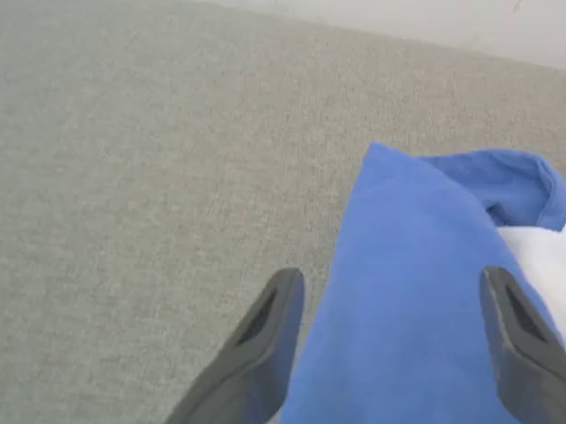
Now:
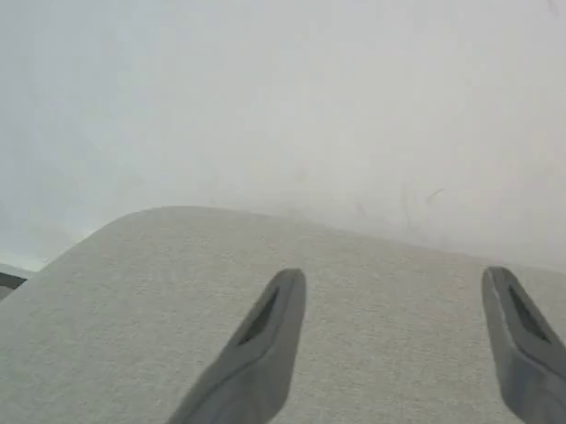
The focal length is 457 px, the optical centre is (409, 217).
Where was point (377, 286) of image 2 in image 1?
[210, 48]
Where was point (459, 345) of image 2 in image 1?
[307, 105]
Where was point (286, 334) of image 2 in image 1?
on the gripper
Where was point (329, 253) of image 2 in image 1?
[149, 15]
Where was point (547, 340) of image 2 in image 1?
on the gripper
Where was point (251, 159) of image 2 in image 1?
out of view
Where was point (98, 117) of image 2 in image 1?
out of view
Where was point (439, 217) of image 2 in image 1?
out of view
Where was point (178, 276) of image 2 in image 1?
out of view
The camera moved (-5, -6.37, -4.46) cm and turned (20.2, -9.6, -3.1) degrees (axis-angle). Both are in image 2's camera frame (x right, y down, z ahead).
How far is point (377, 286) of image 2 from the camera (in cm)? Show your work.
In image 1: (210, 48)
Lens distortion: small
With the camera's turn undone = (210, 48) rotated by (-20.2, 9.6, 3.1) degrees = (310, 213)
Disparity in y = 213 − 286 = -73 px
Pixels from centre = 213 − 217 = -4 px
Depth = (focal length × move down − pixels from centre × move ahead) ÷ disparity = (457 × (-6.37) − (-4) × (-4.46)) ÷ (-73) = (-2911.09 − 17.84) ÷ (-73) = -2928.93 ÷ (-73) = 40.1 cm
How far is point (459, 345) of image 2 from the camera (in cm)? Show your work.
In image 1: (307, 105)
Lens distortion: small
With the camera's turn undone = (307, 105) rotated by (-20.2, 9.6, 3.1) degrees = (389, 266)
Disparity in y = 266 − 345 = -79 px
Pixels from centre = 266 − 217 = 49 px
Depth = (focal length × move down − pixels from centre × move ahead) ÷ disparity = (457 × (-6.37) − 49 × (-4.46)) ÷ (-79) = (-2911.09 − (-218.54)) ÷ (-79) = -2692.55 ÷ (-79) = 34.1 cm
